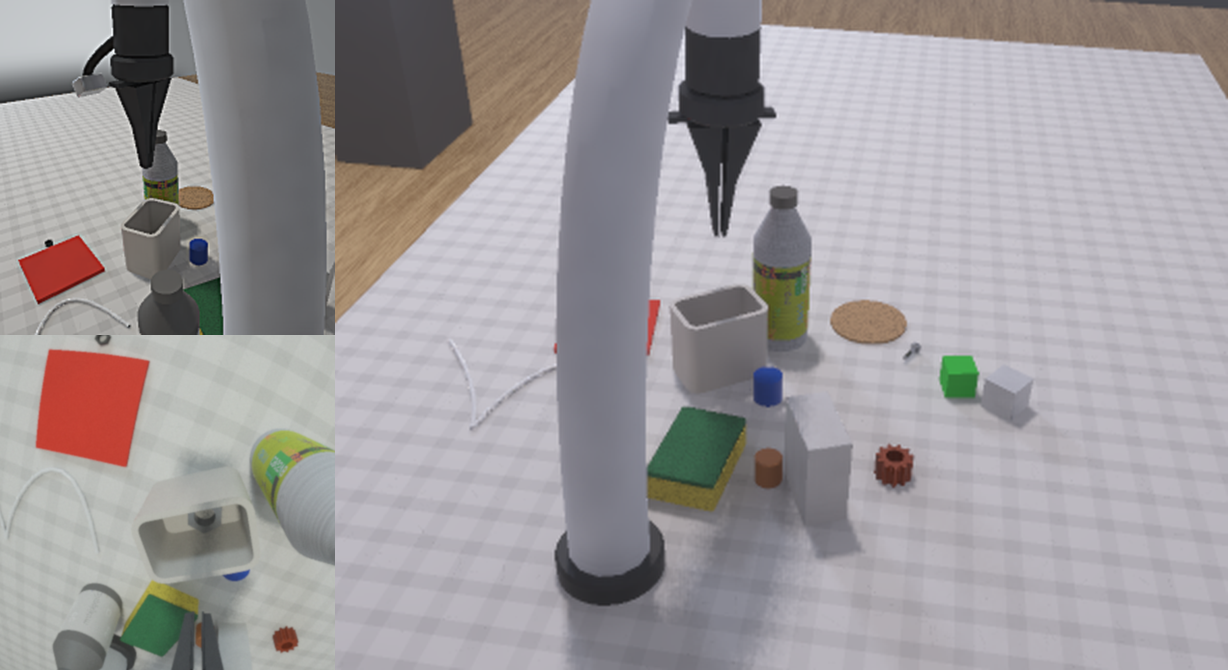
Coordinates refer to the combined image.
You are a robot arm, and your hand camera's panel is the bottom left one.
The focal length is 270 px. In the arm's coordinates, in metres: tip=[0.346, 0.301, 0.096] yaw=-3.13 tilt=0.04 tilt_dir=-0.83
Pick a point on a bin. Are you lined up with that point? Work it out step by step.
Bin: at (189, 546)
Going straight down, the gripper lands at: (202, 506)
Error right in the image ≈ -0.011 m
Error up in the image ≈ -0.034 m
Image right, in the arm's axes = (cos(yaw), sin(yaw)) = (cos(-3.13), sin(-3.13)) = (-1.000, -0.012)
Image up, in the arm's axes = (-sin(yaw), cos(yaw)) = (0.012, -1.000)
Move = error right · image right + error up · image up = -0.011 · (-1.000, -0.012) + (-0.034) · (0.012, -1.000) = (0.011, 0.034) m
Target = tip + move = (0.346, 0.301) + (0.011, 0.034) = (0.357, 0.335) m
Distance to move = √(0.011² + 0.034²) = 0.036 m
Lined up (within 0.02 m)? 0.036 ≥ 0.02, so no
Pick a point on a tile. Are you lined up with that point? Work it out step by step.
Tile: at (90, 404)
Going straight down, the gripper lands at: (202, 506)
Error right in the image ≈ -0.103 m
Error up in the image ≈ 0.098 m
Image right, in the arm's axes = (cos(yaw), sin(yaw)) = (cos(-3.13), sin(-3.13)) = (-1.000, -0.012)
Image up, in the arm's axes = (-sin(yaw), cos(yaw)) = (0.012, -1.000)
Move = error right · image right + error up · image up = -0.103 · (-1.000, -0.012) + 0.098 · (0.012, -1.000) = (0.104, -0.097) m
Target = tip + move = (0.346, 0.301) + (0.104, -0.097) = (0.450, 0.204) m
Distance to move = √(0.104² + (-0.097)²) = 0.142 m
Lined up (within 0.02 m)? 0.142 ≥ 0.02, so no
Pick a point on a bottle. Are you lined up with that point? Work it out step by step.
Bottle: at (331, 510)
Going straight down, the gripper lands at: (202, 506)
Error right in the image ≈ 0.061 m
Error up in the image ≈ 0.053 m
Image right, in the arm's axes = (cos(yaw), sin(yaw)) = (cos(-3.13), sin(-3.13)) = (-1.000, -0.012)
Image up, in the arm's axes = (-sin(yaw), cos(yaw)) = (0.012, -1.000)
Move = error right · image right + error up · image up = 0.061 · (-1.000, -0.012) + 0.053 · (0.012, -1.000) = (-0.060, -0.054) m
Target = tip + move = (0.346, 0.301) + (-0.060, -0.054) = (0.286, 0.247) m
Distance to move = √((-0.060)² + (-0.054)²) = 0.081 m
Lined up (within 0.02 m)? 0.081 ≥ 0.02, so no
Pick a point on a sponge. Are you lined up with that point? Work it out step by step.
Sponge: at (158, 618)
Going straight down, the gripper lands at: (202, 506)
Error right in the image ≈ -0.050 m
Error up in the image ≈ -0.136 m
Image right, in the arm's axes = (cos(yaw), sin(yaw)) = (cos(-3.13), sin(-3.13)) = (-1.000, -0.012)
Image up, in the arm's axes = (-sin(yaw), cos(yaw)) = (0.012, -1.000)
Move = error right · image right + error up · image up = -0.050 · (-1.000, -0.012) + (-0.136) · (0.012, -1.000) = (0.048, 0.137) m
Target = tip + move = (0.346, 0.301) + (0.048, 0.137) = (0.394, 0.438) m
Distance to move = √(0.048² + 0.137²) = 0.145 m
Lined up (within 0.02 m)? 0.145 ≥ 0.02, so no
